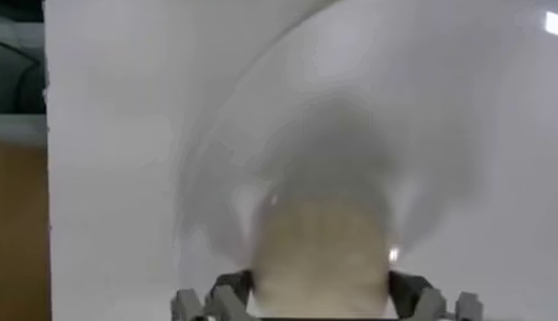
**What distance separates the bun @ <317, 258> from the camera? Answer in centimetres.**
22.5cm

**Is point <500, 154> out past 12cm from the camera?**
yes

**Along the viewing direction, how far away is point <262, 174>? Answer in centimetres.**
22.9cm

**What's the z-distance of point <71, 148> from the camera? Answer in centimetres.**
25.4cm

**How far apart, point to point, are point <262, 174> and the bun @ <317, 258>? Answer in centimetres.**
5.6cm

**Work out how far point <494, 9> is from the camera's viewpoint. Answer in centimetres.**
21.7cm

